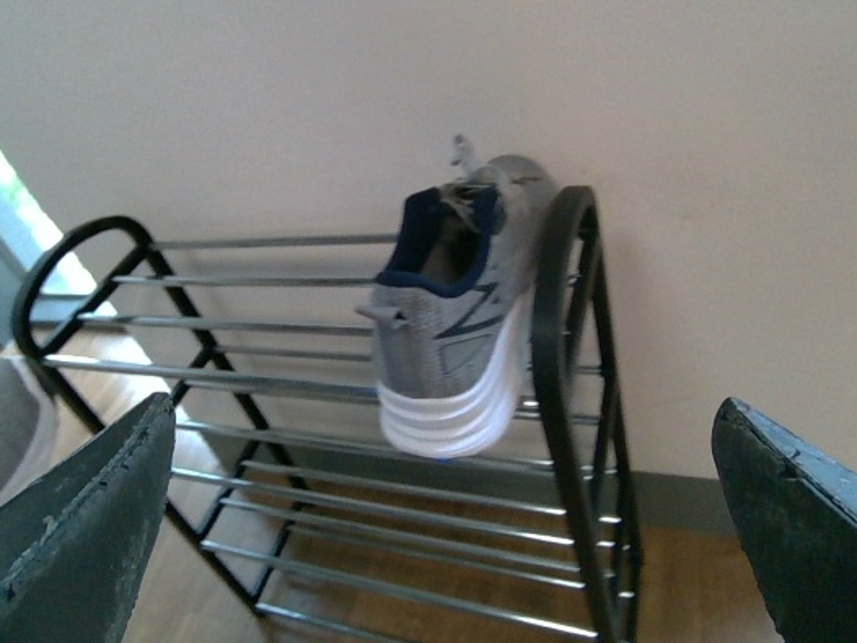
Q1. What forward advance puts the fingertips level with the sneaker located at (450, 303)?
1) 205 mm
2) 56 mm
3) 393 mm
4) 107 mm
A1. 1

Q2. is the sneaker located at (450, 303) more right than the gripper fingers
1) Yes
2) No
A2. 1

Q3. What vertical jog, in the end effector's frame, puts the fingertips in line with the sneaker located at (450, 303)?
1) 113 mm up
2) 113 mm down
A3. 2

